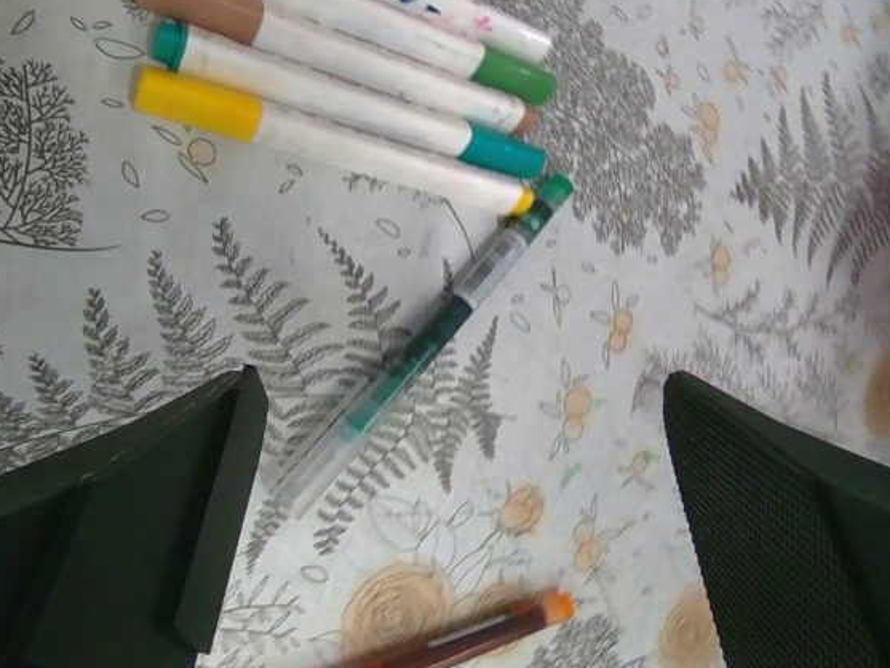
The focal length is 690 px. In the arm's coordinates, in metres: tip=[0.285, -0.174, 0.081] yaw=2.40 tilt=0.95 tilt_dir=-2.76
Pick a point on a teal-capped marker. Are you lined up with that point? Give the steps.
Teal-capped marker: pixel (195, 51)
Going straight down, the gripper lands at: (342, 343)
Error right in the picture: about -0.043 m
Error up in the picture: about 0.078 m
Picture right, in the arm's axes = (cos(yaw), sin(yaw)) = (cos(2.40), sin(2.40)) = (-0.737, 0.675)
Picture up, in the arm's axes = (-sin(yaw), cos(yaw)) = (-0.675, -0.737)
Move = error right * picture right + error up * picture up = -0.043 * (-0.737, 0.675) + 0.078 * (-0.675, -0.737) = (-0.021, -0.087) m
Target = tip + move = (0.285, -0.174) + (-0.021, -0.087) = (0.264, -0.261) m
Distance to move = sqrt((-0.021)^2 + (-0.087)^2) = 0.089 m
Lined up (within 0.02 m)? 0.089 >= 0.02, so no
